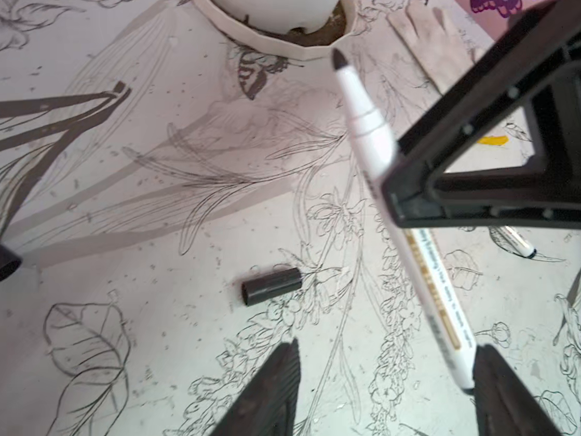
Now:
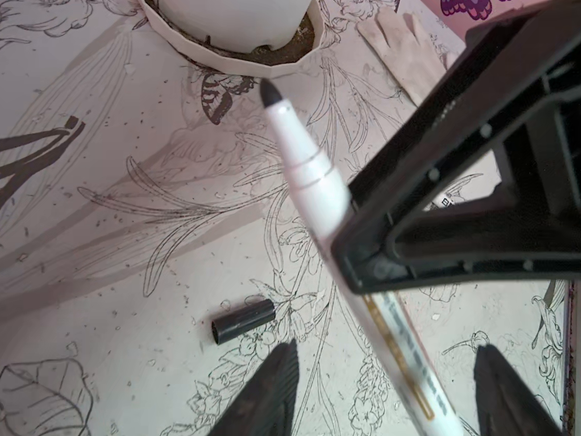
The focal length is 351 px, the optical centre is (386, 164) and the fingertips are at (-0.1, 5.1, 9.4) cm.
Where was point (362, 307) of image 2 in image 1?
[402, 242]
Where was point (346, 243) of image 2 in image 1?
[393, 182]
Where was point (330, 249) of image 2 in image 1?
[380, 188]
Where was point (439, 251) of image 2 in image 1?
[470, 197]
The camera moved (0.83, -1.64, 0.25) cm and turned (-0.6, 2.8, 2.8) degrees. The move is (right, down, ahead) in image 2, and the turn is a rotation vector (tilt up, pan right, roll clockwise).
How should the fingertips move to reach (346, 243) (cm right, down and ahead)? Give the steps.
In image 1: (393, 182)
Lens distortion: small
Without the rotation = (393, 182) rotated by (0.6, -2.8, -2.8) degrees = (377, 178)
Disparity in y = 178 - 243 = -65 px
Pixels from centre = 178 - 164 = 14 px
Depth = (focal length * move down - pixels from centre * move ahead) / disparity = (351 * (-1.64) - 14 * 0.25) / (-65) = (-575.64 - 3.5) / (-65) = -579.14 / (-65) = 8.9 cm
Right of the camera = (x - centre x) * depth / focal length = (346 - 386) * 8.9 / 351 = -1.0 cm
Down from the camera = (y - centre y) * depth / focal length = (243 - 164) * 8.9 / 351 = 2.0 cm
Offset = (right, down, depth) - fingertips = (-1.0, 2.0, 8.9) - (-0.1, 5.1, 9.4) = (-0.9, -3.1, -0.5) cm
Between the fingers? no
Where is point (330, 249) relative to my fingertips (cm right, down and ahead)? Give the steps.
In image 1: (380, 188)
Lens distortion: small
Without the rotation = (380, 188) rotated by (0.6, -2.8, -2.8) degrees = (364, 185)
Disparity in y = 185 - 249 = -64 px
Pixels from centre = 185 - 164 = 21 px
Depth = (focal length * move down - pixels from centre * move ahead) / disparity = (351 * (-1.64) - 21 * 0.25) / (-64) = (-575.64 - 5.25) / (-64) = -580.89 / (-64) = 9.1 cm
Right of the camera ~ -1.4 cm
Down from the camera ~ 2.0 cm
Offset = (right, down, depth) - fingertips = (-1.4, 2.0, 9.1) - (-0.1, 5.1, 9.4) = (-1.3, -3.1, -0.3) cm
Between the fingers? no
